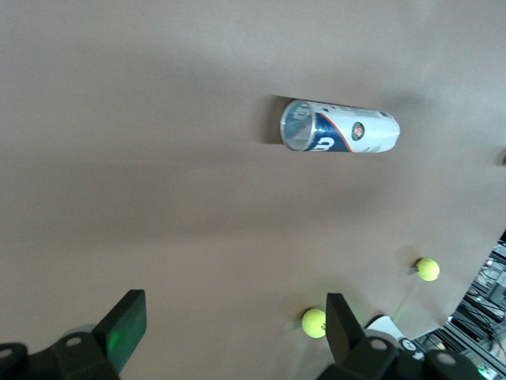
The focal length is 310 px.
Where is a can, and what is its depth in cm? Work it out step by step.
Pixel: (340, 131)
Endpoints: (338, 151), (341, 105)
Span in the image = √((341 − 338)² + (151 − 105)²) = 46 px
Physical span ≈ 7.0 cm
Distance from the camera = focal length × physical span ÷ span in the image = 310 × 7.0 ÷ 46 = 47.2 cm
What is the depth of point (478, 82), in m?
0.719
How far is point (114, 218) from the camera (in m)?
0.414
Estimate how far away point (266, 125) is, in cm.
47.4
